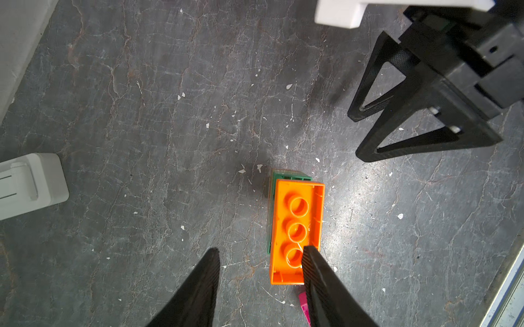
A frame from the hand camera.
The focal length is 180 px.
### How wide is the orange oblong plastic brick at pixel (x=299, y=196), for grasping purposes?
3.3cm

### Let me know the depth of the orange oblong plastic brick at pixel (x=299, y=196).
12.2cm

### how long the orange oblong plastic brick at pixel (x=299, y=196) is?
6.6cm

